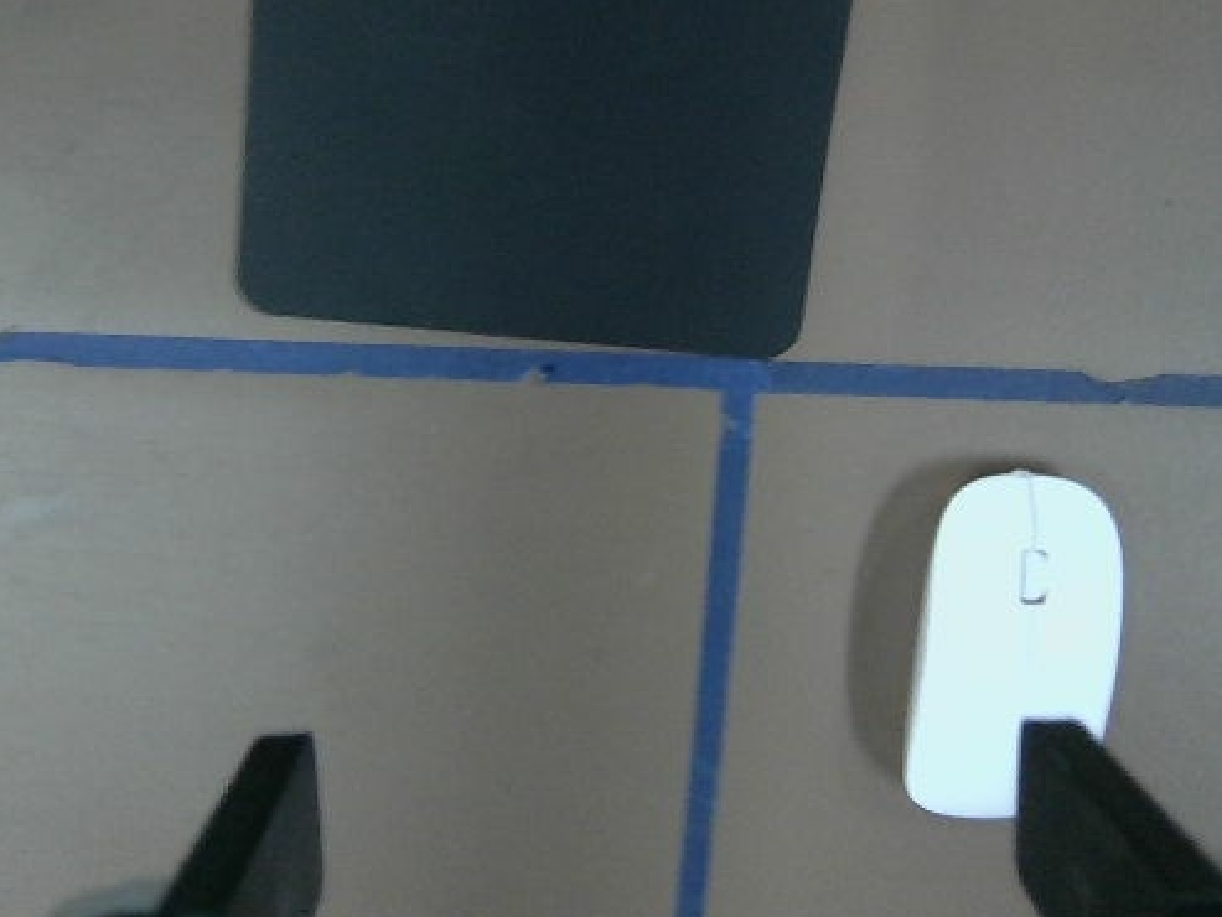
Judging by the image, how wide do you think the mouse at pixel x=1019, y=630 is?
59 mm
